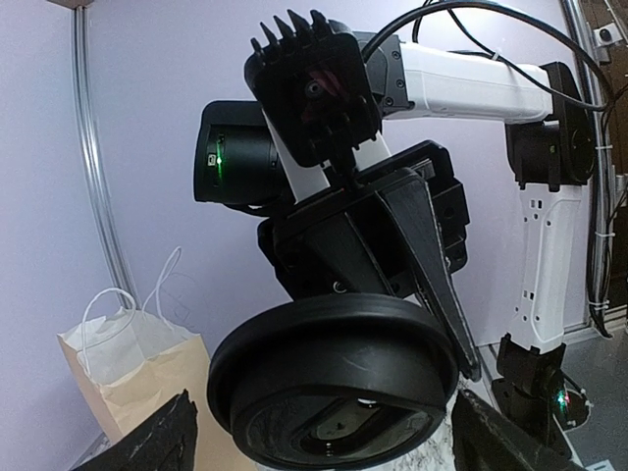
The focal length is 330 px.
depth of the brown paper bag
The photo places the brown paper bag at a depth of 234 mm.
